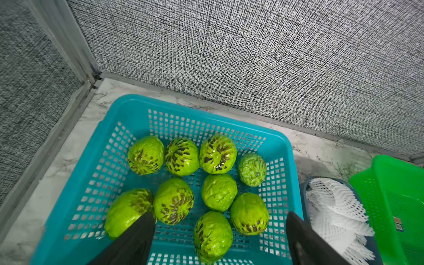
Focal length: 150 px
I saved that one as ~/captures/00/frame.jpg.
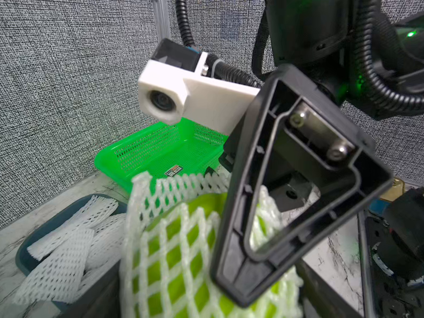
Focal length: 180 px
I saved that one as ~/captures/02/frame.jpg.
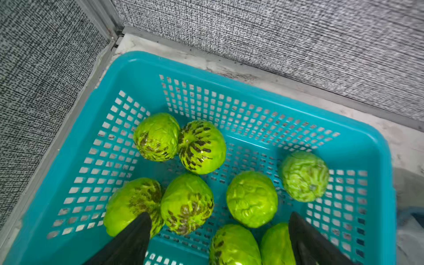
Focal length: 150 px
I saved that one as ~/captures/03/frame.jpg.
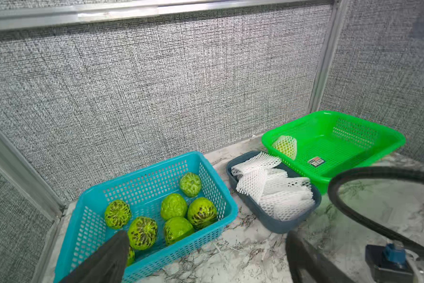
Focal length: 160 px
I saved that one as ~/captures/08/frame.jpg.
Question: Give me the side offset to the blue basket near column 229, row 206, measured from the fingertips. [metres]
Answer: It's 0.057 m to the right.

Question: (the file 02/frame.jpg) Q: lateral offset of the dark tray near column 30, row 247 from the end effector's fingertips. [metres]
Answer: Looks like 0.279 m to the left.

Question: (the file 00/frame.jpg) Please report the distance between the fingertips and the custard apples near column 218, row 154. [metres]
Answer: Estimated at 0.183 m.

